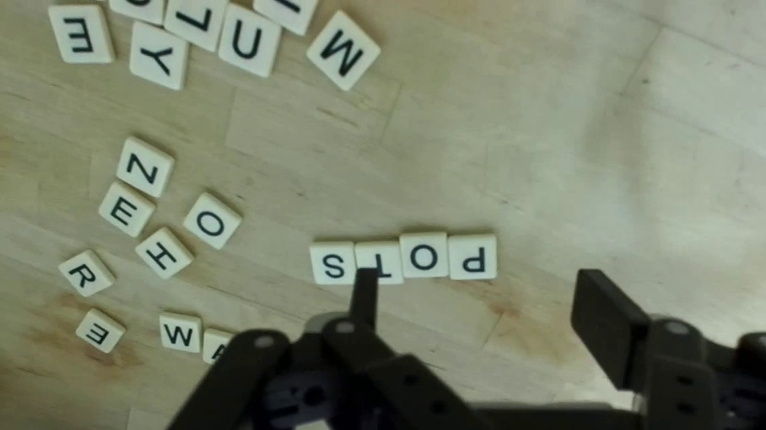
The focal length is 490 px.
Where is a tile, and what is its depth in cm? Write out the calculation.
Position in the image: (343, 52)
Edges: (321, 32), (365, 71)
Size in the image = √((365 - 321)² + (71 - 32)²) = 59 px
Real size ≈ 1.9 cm
Depth = focal length × real size / size in the image = 490 × 1.9 / 59 = 15.8 cm
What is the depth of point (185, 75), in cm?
17.9
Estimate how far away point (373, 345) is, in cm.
11.4
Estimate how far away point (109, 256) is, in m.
0.221
